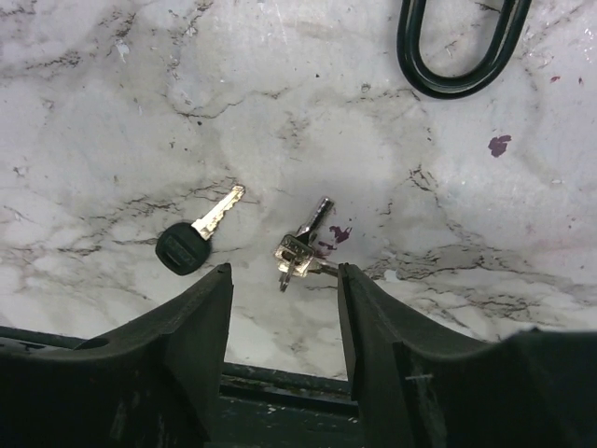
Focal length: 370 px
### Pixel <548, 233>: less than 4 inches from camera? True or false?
false

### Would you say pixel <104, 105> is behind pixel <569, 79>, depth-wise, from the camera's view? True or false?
true

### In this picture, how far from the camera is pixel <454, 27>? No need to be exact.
5 inches

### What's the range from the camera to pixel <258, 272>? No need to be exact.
8 inches

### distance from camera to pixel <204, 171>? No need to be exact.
7 inches

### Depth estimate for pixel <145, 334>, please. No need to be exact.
3 inches

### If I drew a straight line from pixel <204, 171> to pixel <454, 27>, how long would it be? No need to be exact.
5 inches

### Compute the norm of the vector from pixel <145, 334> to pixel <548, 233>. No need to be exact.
7 inches

